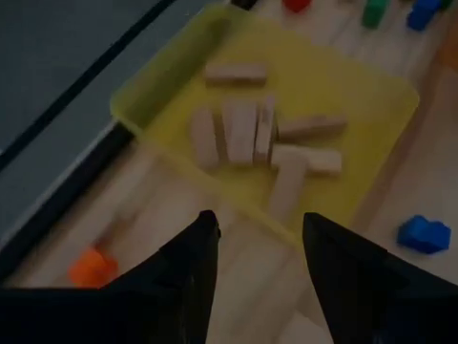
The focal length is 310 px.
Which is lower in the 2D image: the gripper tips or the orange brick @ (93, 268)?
the orange brick @ (93, 268)
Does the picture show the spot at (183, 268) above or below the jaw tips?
below
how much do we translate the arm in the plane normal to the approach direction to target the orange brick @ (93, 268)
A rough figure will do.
6in to the left; 5in down
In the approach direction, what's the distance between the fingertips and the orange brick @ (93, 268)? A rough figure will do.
5in
